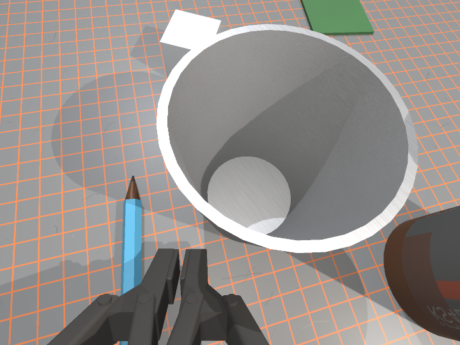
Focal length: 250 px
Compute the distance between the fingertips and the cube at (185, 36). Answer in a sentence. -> The gap from the gripper tips to the cube at (185, 36) is around 134 mm.
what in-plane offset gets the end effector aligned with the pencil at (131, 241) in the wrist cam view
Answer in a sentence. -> To aim the arm at the pencil at (131, 241), jog it 26 mm to the left and 10 mm up.
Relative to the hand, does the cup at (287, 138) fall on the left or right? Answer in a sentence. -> To reach the cup at (287, 138), the hand has to go right.
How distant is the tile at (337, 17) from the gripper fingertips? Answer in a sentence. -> Distance from the claw tips to the tile at (337, 17) is estimated at 233 mm.
